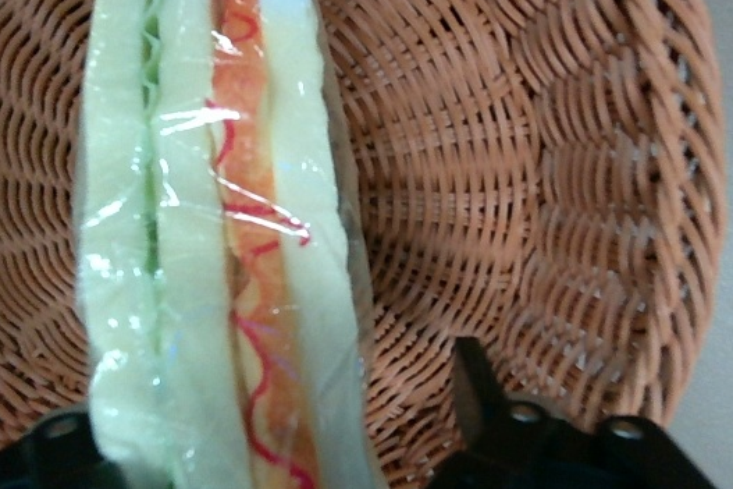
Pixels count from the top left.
**Question:** In the robot's wrist image, does the tool tip move up or down to aim at the wrapped sandwich @ [264, 188]?
A. down B. up
**Answer:** B. up

**Question:** Is the basket @ [543, 117] located at the right of the gripper, in this picture?
A. Yes B. No
**Answer:** A. Yes

**Question:** How far away does the basket @ [543, 117] sit from the point where this was shot?
A. 7.8 centimetres B. 16.8 centimetres
**Answer:** B. 16.8 centimetres

